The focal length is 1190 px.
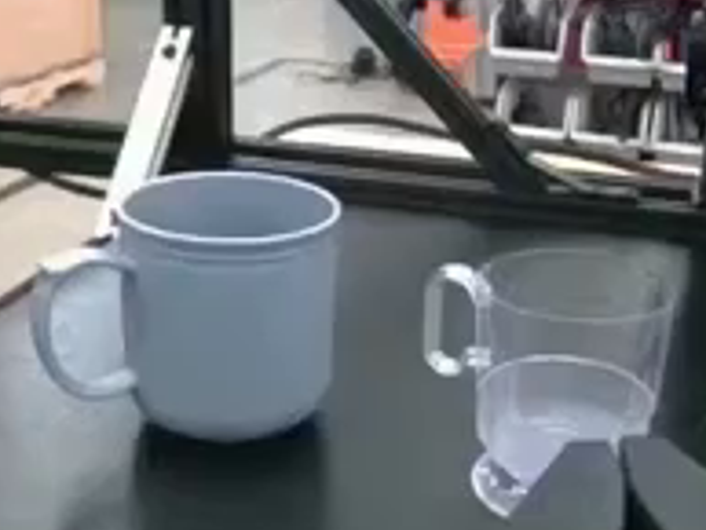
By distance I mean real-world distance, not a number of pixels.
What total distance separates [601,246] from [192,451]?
12.77 inches

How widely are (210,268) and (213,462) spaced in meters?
0.080

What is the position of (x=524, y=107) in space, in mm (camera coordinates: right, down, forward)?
(341, -306, 2307)

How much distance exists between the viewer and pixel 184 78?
803 millimetres

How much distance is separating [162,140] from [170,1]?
91mm

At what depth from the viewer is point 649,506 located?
0.284 ft

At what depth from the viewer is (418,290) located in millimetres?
642

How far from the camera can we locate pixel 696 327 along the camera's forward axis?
590mm

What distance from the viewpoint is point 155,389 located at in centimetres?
47.4

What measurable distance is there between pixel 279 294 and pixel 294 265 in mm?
12

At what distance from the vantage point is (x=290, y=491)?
44.9 centimetres

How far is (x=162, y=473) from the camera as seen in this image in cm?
46.5

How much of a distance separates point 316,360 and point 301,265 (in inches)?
1.89

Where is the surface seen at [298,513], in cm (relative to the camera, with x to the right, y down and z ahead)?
(-1.8, 9.0, 43.5)

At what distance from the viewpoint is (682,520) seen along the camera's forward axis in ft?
0.272

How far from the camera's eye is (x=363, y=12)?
0.772 m

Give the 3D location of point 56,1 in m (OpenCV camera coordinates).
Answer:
(-0.909, -0.824, 3.873)
